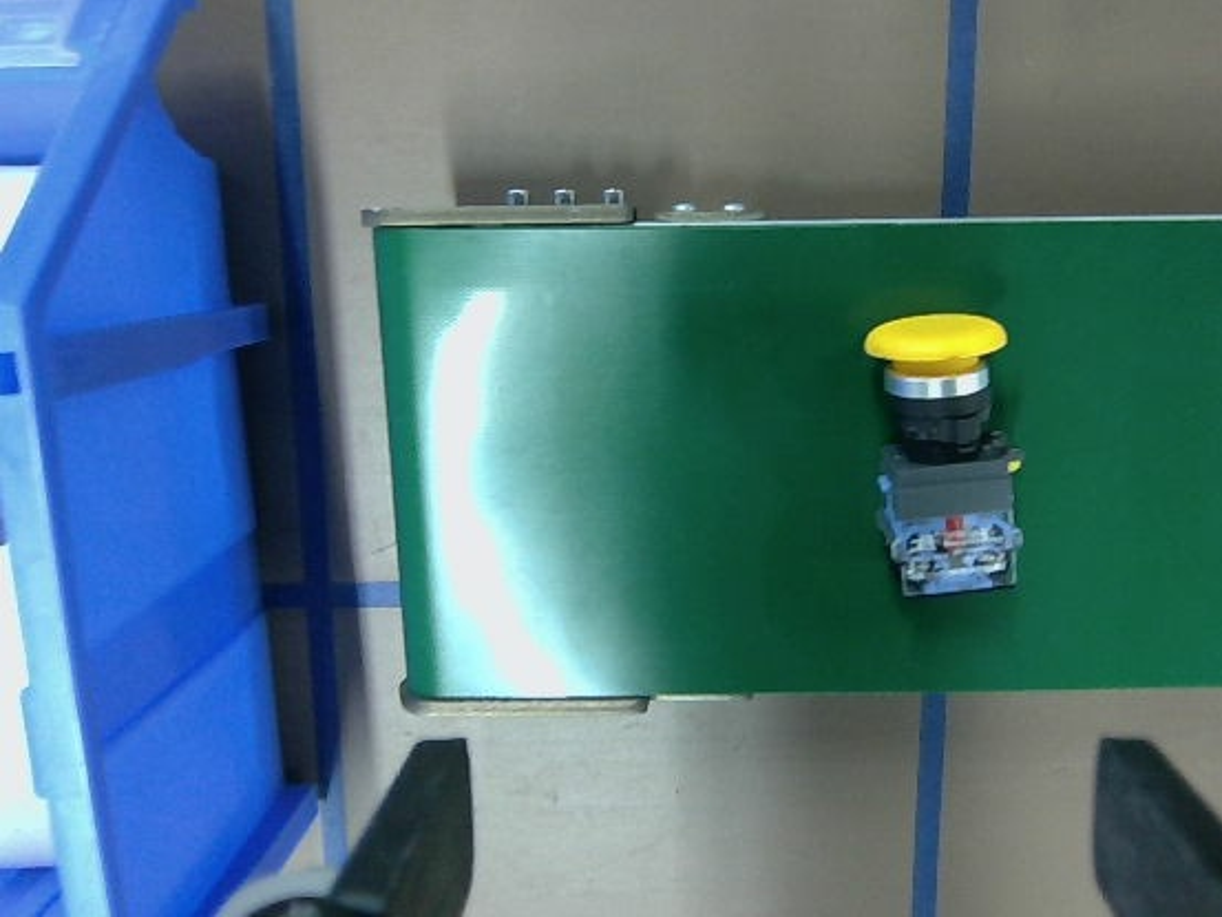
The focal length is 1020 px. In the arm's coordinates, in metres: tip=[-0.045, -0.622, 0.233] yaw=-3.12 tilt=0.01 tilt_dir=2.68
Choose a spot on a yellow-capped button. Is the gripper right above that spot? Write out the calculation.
Yellow-capped button: at (935, 343)
Spot straight below the gripper: (749, 512)
Error right in the picture ≈ 0.055 m
Error up in the picture ≈ 0.053 m
Picture right, in the arm's axes = (cos(yaw), sin(yaw)) = (cos(-3.12), sin(-3.12)) = (-1.000, -0.022)
Picture up, in the arm's axes = (-sin(yaw), cos(yaw)) = (0.022, -1.000)
Move = error right · picture right + error up · picture up = 0.055 · (-1.000, -0.022) + 0.053 · (0.022, -1.000) = (-0.054, -0.054) m
New position = tip + move = (-0.045, -0.622) + (-0.054, -0.054) = (-0.099, -0.676) m
Distance to move = √((-0.054)² + (-0.054)²) = 0.076 m
Lined up (within 0.02 m)? 0.076 ≥ 0.02, so no
